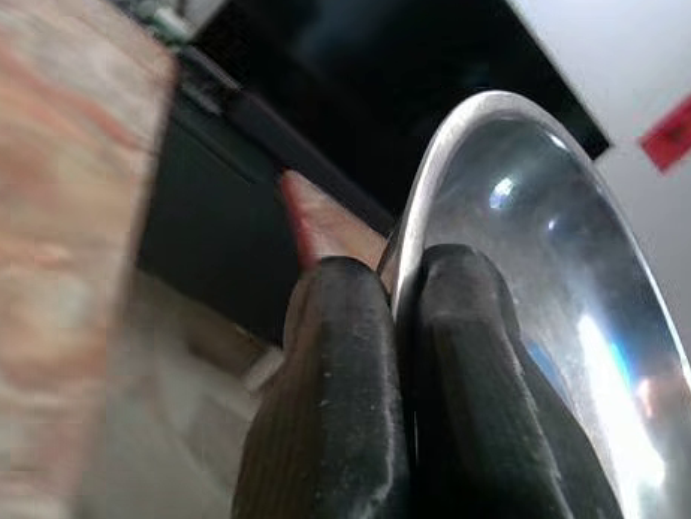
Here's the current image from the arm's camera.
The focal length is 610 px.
closer to camera (the spot at (105, 32) vs the spot at (573, 367)) - The spot at (573, 367)
the spot at (651, 389) depth (from camera) - 8.7 in
sensor-to-spot at (542, 274) distance - 8.3 in
camera-to-spot at (464, 112) distance - 5.3 in
